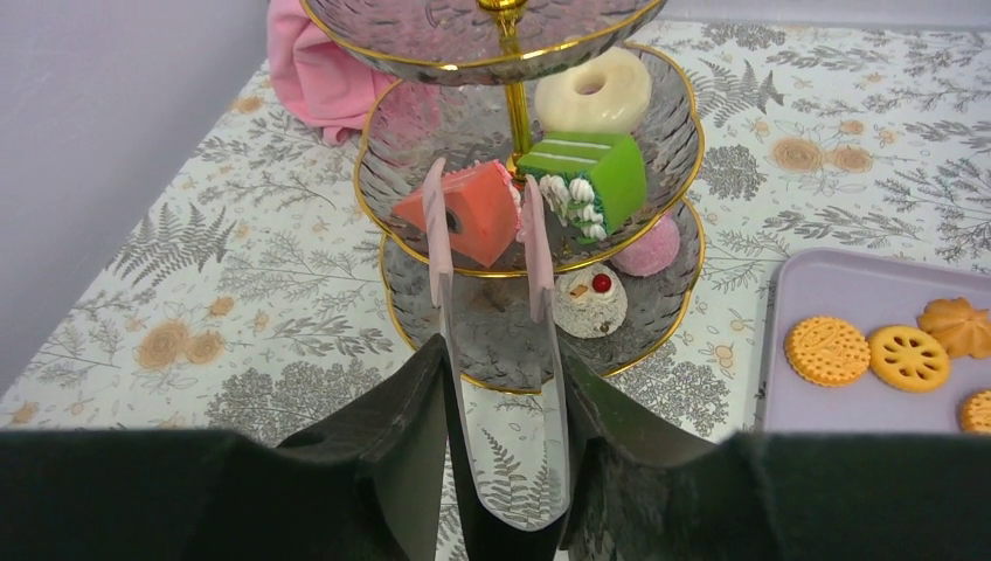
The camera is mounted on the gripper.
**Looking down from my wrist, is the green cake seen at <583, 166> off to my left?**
No

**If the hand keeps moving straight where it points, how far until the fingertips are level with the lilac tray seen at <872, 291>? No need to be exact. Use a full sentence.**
In the pointing direction, the distance still to close between the jaws and the lilac tray seen at <872, 291> is 14 cm.

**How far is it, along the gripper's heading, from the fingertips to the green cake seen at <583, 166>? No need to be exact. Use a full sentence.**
In the pointing direction, the distance still to close between the jaws and the green cake seen at <583, 166> is 12 cm.

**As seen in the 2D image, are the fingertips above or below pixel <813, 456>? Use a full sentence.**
In the 2D image, the fingertips are above pixel <813, 456>.

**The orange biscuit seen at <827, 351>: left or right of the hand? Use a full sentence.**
The lateral correction needed for the orange biscuit seen at <827, 351> is to the right.

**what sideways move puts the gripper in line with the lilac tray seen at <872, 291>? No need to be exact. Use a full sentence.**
Compared with the fingertips, the lilac tray seen at <872, 291> sits off to the side by 26 cm right.

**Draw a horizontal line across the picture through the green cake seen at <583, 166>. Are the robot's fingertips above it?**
No.

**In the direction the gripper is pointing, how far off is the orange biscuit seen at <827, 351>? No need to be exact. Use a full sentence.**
Along the tool axis, the orange biscuit seen at <827, 351> sits beyond the tool tip by 9 cm.

